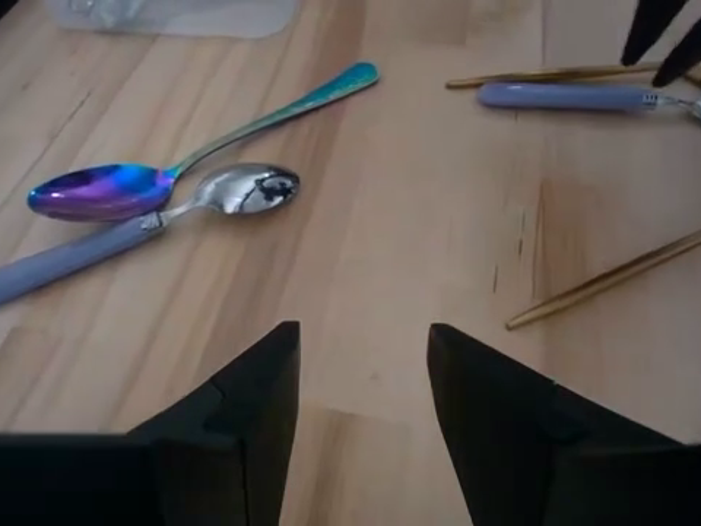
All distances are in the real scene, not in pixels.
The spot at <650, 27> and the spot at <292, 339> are 24.3 cm apart.
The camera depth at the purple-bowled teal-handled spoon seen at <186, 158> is 26.1 cm.
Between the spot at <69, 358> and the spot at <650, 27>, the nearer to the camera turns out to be the spot at <69, 358>.
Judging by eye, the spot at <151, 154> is 26.2 cm from the camera.
